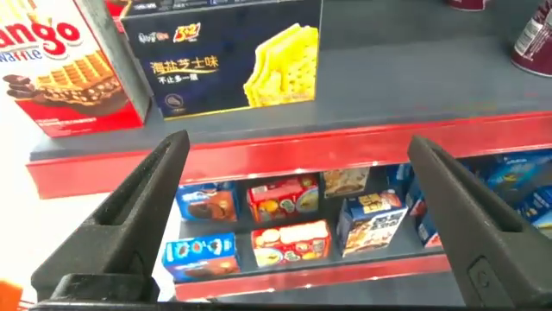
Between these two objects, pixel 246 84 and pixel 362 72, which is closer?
pixel 246 84

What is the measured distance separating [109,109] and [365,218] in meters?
0.420

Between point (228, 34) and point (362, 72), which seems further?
point (362, 72)

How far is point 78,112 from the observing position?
0.856 feet

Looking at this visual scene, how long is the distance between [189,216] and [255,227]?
15.4cm

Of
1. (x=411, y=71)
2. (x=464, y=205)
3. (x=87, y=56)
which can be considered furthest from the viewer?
(x=411, y=71)

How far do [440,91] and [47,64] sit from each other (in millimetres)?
369

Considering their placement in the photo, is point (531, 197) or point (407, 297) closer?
point (531, 197)

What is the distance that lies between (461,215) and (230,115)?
233 mm

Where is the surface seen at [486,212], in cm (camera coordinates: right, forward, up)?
(5.9, 8.0, -1.6)

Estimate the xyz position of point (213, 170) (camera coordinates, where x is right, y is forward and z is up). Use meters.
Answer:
(-0.062, 0.279, -0.012)

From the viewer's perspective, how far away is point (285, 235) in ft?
1.889

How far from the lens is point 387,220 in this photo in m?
0.523

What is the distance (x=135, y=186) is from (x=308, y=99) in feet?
0.762

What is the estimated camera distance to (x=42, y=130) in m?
0.278

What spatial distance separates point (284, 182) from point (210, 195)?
0.543 ft

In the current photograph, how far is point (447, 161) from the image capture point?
0.326 ft

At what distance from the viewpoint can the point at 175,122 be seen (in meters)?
0.286

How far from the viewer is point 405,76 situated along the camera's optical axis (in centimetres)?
32.8

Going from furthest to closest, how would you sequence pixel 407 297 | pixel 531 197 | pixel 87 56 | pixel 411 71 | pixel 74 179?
pixel 407 297 → pixel 531 197 → pixel 411 71 → pixel 74 179 → pixel 87 56

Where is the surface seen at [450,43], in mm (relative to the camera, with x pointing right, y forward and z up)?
(230, 374, 151)

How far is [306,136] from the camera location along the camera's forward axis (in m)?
0.270

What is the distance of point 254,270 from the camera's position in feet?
1.941
